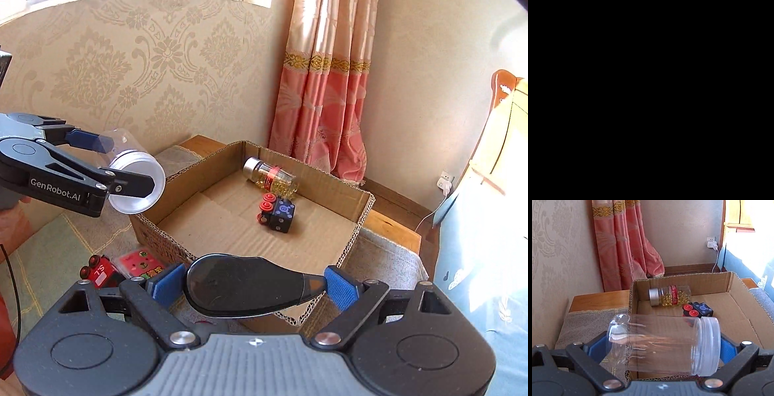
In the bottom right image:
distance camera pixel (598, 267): The image puts pixel (598, 267) at a depth of 89.0 cm.
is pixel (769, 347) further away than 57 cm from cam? No.
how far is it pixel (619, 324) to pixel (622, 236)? The estimated distance from pixel (622, 236) to pixel (619, 324) is 75.7 cm.
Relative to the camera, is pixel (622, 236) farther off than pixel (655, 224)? No.
